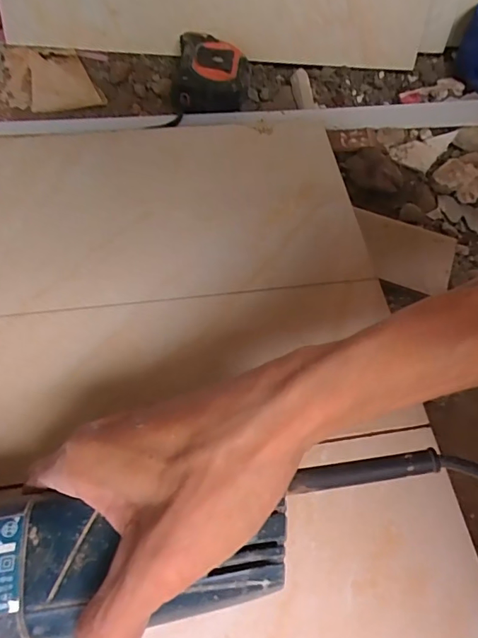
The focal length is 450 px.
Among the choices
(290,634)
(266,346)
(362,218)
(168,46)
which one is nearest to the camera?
(290,634)

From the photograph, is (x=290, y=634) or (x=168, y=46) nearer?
(x=290, y=634)

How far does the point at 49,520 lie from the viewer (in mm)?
191

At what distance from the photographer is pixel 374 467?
22.1 centimetres

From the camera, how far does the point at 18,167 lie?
387 mm

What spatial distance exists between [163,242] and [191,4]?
349 millimetres

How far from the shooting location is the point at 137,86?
52.1cm

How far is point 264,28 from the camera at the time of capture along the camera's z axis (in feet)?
1.842

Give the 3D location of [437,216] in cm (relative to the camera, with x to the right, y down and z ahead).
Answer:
(21.5, -11.2, 48.8)

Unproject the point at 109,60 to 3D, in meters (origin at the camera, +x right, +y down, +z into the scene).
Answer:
(-0.151, -0.303, 0.527)

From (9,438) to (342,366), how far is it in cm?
21.4

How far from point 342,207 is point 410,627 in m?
0.299

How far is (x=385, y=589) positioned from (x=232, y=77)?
0.489 m

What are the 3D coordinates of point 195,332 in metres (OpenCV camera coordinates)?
(-0.031, 0.009, 0.320)

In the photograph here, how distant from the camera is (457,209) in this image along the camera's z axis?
19.56 inches

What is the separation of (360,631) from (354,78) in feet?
1.918

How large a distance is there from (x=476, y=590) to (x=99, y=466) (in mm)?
223

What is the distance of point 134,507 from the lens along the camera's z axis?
0.183 meters

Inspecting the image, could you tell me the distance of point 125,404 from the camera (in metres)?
0.294

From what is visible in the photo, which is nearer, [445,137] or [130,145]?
[130,145]

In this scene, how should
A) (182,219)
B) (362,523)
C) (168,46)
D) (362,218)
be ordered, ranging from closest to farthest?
(362,523)
(182,219)
(362,218)
(168,46)

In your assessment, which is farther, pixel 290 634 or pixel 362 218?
pixel 362 218

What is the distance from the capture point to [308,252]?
36.2cm
